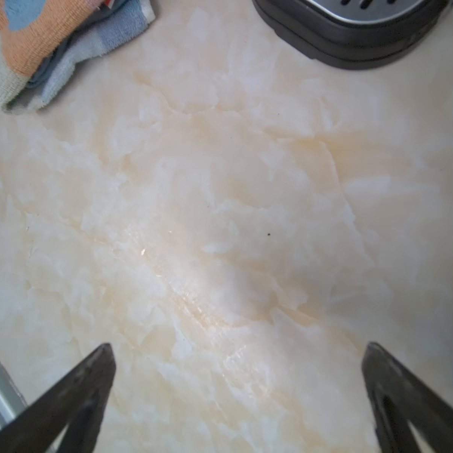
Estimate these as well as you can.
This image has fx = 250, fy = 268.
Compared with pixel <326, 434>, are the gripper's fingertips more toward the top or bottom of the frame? Top
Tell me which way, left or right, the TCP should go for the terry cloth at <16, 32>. Left
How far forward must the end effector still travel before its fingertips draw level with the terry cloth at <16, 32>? ~12.8 cm
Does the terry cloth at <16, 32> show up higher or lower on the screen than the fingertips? Higher
